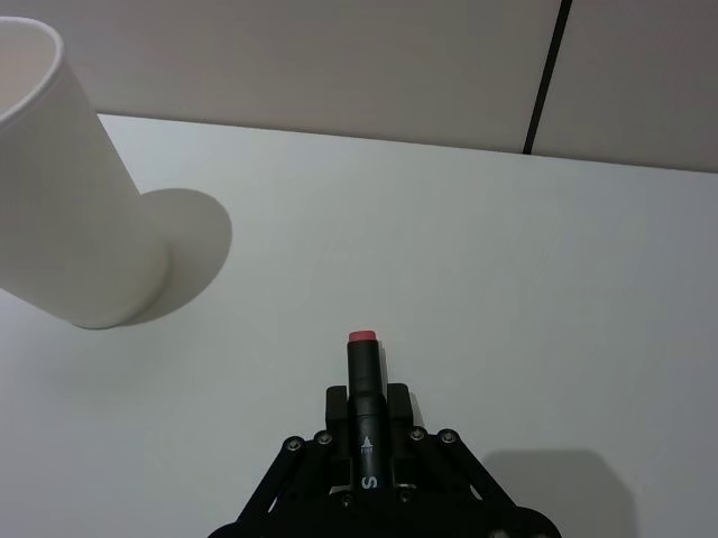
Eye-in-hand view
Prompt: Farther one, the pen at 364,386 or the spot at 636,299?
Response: the spot at 636,299

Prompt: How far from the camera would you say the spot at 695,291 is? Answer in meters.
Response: approx. 0.19 m

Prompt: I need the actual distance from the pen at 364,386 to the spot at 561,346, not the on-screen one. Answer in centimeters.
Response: approx. 9 cm

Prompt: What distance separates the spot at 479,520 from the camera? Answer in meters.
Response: approx. 0.10 m

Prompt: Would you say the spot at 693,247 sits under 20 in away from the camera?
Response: yes

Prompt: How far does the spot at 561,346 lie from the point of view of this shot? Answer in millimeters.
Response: approx. 189 mm

